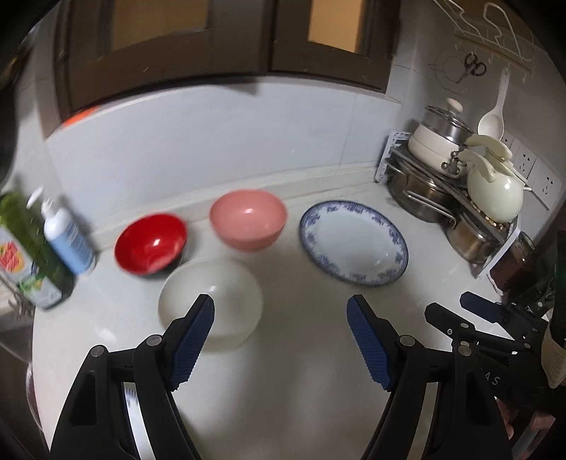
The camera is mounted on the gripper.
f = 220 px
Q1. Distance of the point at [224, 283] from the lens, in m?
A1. 0.281

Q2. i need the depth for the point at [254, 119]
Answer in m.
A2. 0.321

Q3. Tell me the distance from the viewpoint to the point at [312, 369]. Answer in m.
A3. 0.231

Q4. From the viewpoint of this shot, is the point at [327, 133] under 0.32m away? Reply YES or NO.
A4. NO.

